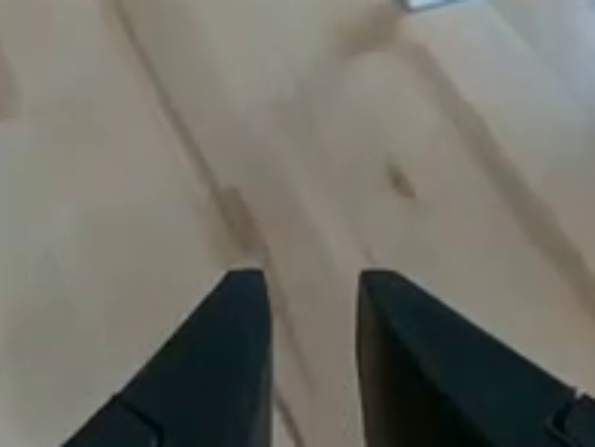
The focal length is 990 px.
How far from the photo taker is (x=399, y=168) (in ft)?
1.31

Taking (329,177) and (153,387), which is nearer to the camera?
(153,387)

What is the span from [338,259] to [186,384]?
294mm

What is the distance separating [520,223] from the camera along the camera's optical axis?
38.9cm

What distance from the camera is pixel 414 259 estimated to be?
1.228ft

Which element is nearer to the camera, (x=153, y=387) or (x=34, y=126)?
(x=153, y=387)

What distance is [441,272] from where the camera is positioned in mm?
373

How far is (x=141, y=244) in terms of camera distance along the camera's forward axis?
36.6 cm

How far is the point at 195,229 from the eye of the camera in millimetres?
373

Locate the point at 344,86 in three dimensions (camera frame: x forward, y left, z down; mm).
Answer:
(423, -20, -59)

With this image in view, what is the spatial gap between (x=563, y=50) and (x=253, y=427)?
406 millimetres

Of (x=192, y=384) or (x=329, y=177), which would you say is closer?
(x=192, y=384)

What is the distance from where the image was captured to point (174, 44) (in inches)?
16.90

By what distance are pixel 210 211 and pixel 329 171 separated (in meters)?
0.05

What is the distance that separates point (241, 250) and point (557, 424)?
0.981ft

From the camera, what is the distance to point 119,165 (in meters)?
0.39

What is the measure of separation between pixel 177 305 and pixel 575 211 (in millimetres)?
161

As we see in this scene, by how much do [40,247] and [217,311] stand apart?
0.923ft

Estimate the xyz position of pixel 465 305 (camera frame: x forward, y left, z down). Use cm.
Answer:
(36.5, -6.0, 2.9)

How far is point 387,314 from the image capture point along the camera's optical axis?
0.10 metres

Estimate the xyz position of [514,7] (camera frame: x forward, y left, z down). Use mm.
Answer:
(464, -101, -102)
